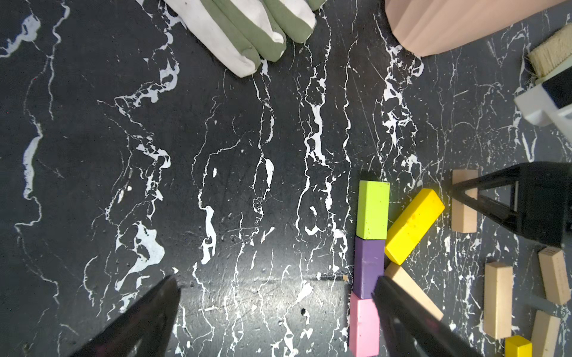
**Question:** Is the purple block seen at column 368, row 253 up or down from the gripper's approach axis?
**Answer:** down

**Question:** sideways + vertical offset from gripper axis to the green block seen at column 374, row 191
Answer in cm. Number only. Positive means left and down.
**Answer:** (-10.4, 2.7)

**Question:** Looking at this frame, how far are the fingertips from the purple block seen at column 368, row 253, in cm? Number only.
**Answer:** 16.1

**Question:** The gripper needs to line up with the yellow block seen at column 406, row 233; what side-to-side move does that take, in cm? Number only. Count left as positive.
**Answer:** -14.6

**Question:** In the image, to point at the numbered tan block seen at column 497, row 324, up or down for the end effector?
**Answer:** down

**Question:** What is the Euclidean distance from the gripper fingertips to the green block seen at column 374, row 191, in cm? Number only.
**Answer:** 16.7

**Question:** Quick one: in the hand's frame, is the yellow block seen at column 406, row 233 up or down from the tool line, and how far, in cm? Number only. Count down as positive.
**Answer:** 7.3

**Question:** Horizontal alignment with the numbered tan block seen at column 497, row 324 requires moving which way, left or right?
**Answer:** right

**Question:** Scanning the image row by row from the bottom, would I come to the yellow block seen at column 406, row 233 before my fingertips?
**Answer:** no

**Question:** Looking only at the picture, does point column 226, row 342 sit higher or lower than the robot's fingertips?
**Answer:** lower

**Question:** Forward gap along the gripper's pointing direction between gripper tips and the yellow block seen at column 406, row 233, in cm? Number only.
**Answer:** 11.6

